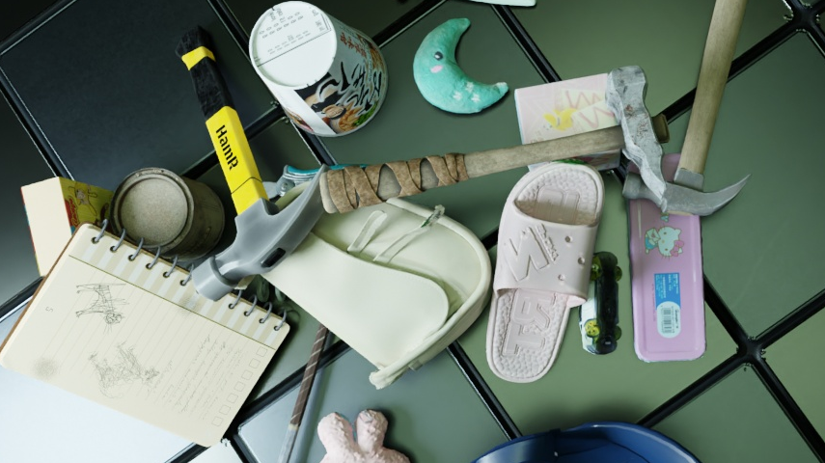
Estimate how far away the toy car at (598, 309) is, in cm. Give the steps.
Endpoints: (601, 251), (599, 354)
Real size ~ 10.5 cm
Apparent size = sqrt((601 - 599)**2 + (354 - 251)**2) = 103 px
Focal length ~ 890 px
Depth = focal length * real size / apparent size = 890 * 10.5 / 103 = 90.7 cm
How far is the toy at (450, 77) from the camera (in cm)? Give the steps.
Endpoints: (431, 31), (479, 112)
Real size ~ 10.0 cm
Apparent size = sqrt((479 - 431)**2 + (112 - 31)**2) = 94 px
Depth = focal length * real size / apparent size = 890 * 10.0 / 94 = 94.7 cm
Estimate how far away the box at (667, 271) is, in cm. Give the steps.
Endpoints: (647, 200), (654, 362)
Real size ~ 16.6 cm
Apparent size = sqrt((654 - 647)**2 + (362 - 200)**2) = 162 px
Depth = focal length * real size / apparent size = 890 * 16.6 / 162 = 91.2 cm
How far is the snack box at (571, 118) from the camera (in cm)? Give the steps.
Endpoints: (520, 138), (616, 120)
Real size ~ 9.8 cm
Apparent size = sqrt((616 - 520)**2 + (138 - 120)**2) = 98 px
Depth = focal length * real size / apparent size = 890 * 9.8 / 98 = 89.0 cm
